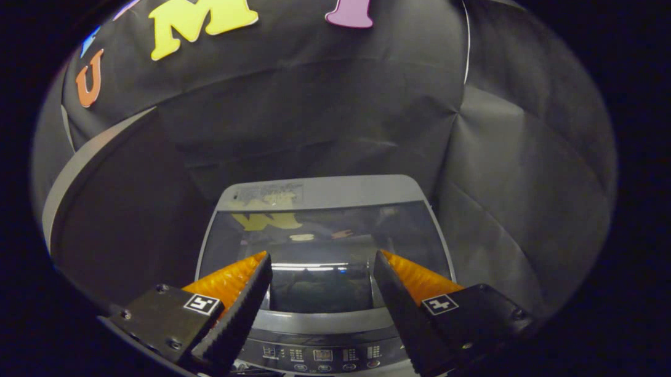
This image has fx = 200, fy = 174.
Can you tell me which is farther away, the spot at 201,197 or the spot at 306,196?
That's the spot at 201,197.

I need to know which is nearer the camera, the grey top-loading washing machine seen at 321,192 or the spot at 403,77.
The closer one is the grey top-loading washing machine seen at 321,192.

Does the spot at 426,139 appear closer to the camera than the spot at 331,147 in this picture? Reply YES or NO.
YES.

